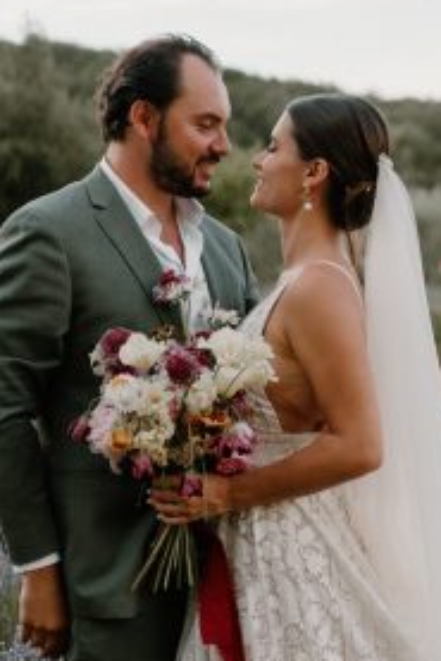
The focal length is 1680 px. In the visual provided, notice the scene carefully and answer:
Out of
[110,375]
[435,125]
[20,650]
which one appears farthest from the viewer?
[435,125]

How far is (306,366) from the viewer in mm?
3190

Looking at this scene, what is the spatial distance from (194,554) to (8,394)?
1.53ft

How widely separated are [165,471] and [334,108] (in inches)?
31.0

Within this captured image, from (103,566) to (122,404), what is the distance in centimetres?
41

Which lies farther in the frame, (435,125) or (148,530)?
(435,125)

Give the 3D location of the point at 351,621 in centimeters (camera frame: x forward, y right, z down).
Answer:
(329, 26, 57)

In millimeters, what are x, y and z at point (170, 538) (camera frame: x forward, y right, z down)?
(3172, -95, 392)

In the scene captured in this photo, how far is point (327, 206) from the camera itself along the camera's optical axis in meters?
3.34

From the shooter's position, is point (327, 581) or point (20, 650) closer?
point (327, 581)

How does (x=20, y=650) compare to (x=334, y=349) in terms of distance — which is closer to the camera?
(x=334, y=349)

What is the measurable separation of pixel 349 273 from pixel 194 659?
81 centimetres

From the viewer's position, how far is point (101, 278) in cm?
325

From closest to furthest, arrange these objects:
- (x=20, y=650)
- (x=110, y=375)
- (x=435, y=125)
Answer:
(x=110, y=375) → (x=20, y=650) → (x=435, y=125)

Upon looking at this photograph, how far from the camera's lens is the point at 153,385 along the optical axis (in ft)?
9.59

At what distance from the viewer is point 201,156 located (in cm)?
333

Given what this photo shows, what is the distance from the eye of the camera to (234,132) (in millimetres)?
42452

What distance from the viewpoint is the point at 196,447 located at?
302 centimetres

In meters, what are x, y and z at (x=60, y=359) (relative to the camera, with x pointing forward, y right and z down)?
(3.27, -0.31, 0.06)

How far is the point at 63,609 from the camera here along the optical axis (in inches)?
127

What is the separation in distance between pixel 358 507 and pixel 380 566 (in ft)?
0.43

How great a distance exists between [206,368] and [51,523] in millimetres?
489

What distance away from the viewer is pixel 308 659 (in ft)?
10.6
